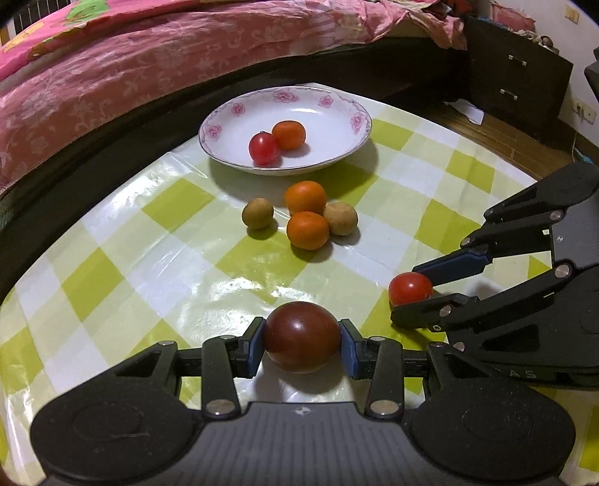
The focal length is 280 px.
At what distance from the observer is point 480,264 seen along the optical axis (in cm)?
13.9

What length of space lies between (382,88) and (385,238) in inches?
22.53

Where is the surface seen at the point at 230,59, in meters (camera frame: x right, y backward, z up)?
(-0.094, -0.290, 0.264)

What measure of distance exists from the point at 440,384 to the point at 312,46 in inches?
19.32

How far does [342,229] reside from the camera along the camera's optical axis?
0.205 m

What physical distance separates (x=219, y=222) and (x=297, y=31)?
34.2cm

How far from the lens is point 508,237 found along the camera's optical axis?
12.3 centimetres

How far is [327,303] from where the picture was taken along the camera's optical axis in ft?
0.602

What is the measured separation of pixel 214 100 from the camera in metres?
0.300

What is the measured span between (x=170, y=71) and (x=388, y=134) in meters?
0.274

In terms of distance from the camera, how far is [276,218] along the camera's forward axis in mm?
230

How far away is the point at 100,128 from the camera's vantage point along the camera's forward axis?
0.217 meters

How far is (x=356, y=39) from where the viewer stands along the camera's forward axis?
0.416m

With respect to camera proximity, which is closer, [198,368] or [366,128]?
[198,368]

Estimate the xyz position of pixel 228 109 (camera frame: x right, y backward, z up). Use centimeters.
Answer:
(-8.8, -29.5, 18.2)

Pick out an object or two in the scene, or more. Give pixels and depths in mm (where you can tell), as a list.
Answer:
- dark tomato (301, 337): 128 mm
- tablecloth (157, 262): 204 mm
- plate (337, 157)
- cabinet (520, 71)

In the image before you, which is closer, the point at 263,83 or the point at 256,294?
the point at 256,294

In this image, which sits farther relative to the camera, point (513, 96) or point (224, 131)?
point (513, 96)
